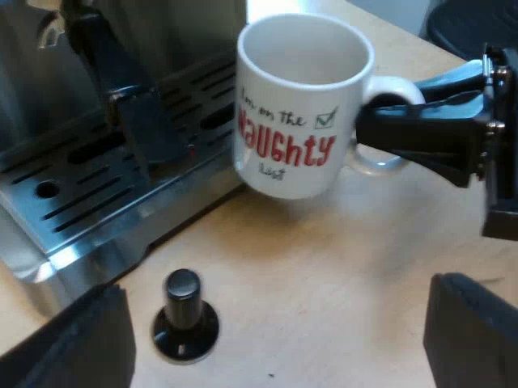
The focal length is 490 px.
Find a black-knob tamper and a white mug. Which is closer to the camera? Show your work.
Black-knob tamper: pixel (186, 326), depth: about 34.3 cm
White mug: pixel (290, 121), depth: about 28.8 cm
Comparison: 28.8 < 34.3
Closer to the camera: white mug
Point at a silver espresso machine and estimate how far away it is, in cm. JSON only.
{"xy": [117, 86], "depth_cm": 23.7}
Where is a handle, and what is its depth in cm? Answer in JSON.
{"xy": [398, 86], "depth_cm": 28.4}
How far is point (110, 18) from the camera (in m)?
0.40
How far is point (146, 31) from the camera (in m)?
0.43
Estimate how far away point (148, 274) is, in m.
0.40
